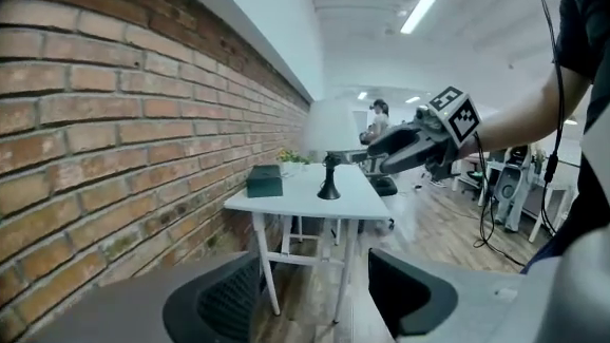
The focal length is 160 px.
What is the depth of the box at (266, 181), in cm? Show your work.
True size ≈ 14.2 cm
Edges: (246, 181), (282, 181)
Size in pixels = 282 - 246 = 36 px
Distance = focal length · true size / size in pixels = 160 · 14.2 / 36 = 63.1 cm
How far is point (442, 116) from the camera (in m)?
0.198
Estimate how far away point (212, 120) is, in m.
0.520
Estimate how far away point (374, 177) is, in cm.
158.1
